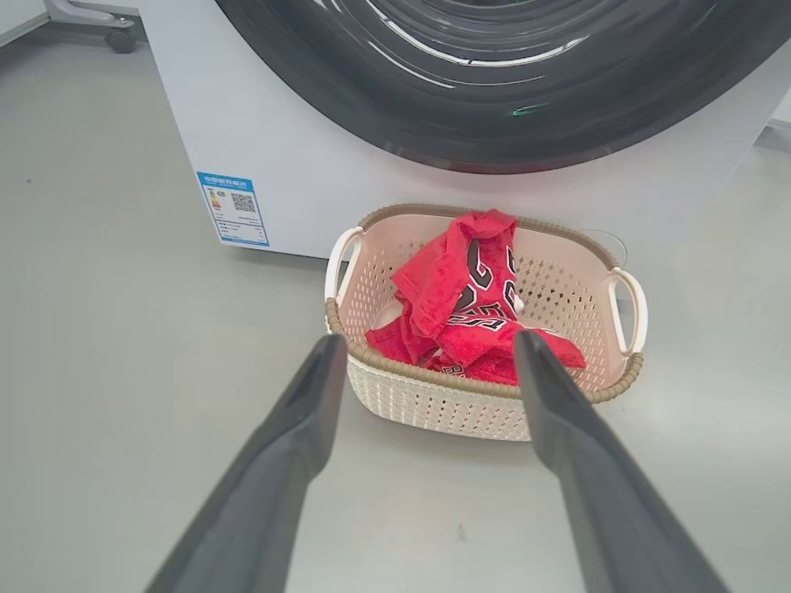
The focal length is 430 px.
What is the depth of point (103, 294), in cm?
48.7
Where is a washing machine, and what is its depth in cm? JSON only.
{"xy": [546, 91], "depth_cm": 34.8}
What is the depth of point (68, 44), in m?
0.860
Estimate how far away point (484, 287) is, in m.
0.389
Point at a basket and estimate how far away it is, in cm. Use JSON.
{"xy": [569, 272], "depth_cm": 44.1}
